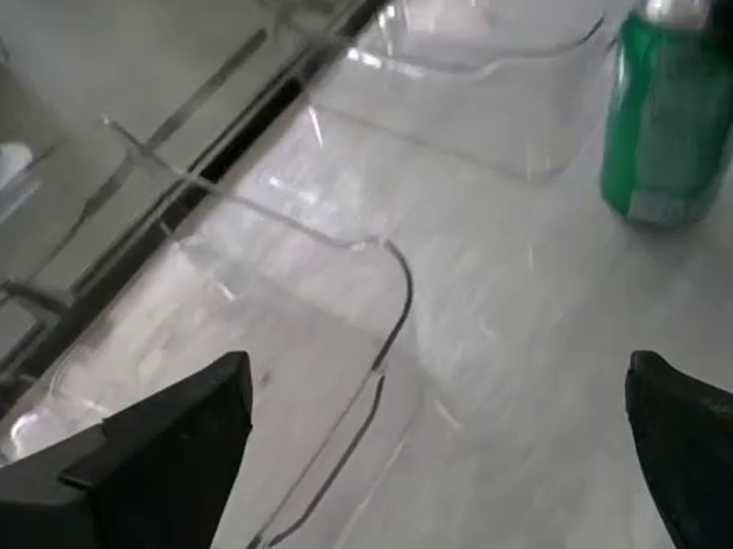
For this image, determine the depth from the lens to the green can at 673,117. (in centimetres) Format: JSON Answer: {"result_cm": 24.6}
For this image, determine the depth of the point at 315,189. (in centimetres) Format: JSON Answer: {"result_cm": 40.4}
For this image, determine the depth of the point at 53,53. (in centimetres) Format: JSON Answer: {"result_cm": 246.6}
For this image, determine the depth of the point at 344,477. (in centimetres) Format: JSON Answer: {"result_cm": 28.9}
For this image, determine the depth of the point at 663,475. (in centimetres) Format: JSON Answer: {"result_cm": 8.8}
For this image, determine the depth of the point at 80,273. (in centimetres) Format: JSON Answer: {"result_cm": 40.2}
